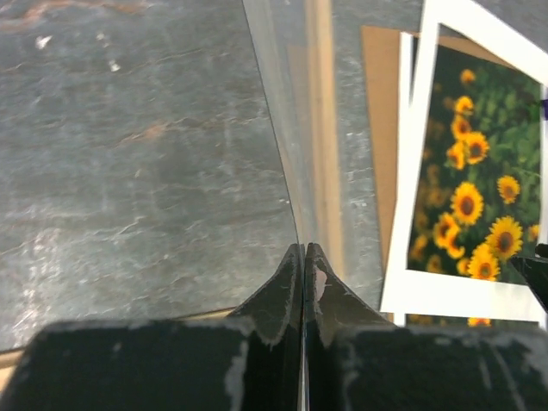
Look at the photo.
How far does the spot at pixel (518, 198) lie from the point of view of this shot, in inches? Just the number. 19.6
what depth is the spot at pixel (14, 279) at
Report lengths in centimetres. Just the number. 28.2
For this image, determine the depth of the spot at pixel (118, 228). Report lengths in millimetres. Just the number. 308
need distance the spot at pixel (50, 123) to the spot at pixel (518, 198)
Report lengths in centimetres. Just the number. 55.5
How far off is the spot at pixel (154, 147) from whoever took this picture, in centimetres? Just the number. 31.8
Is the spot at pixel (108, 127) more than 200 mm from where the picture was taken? yes
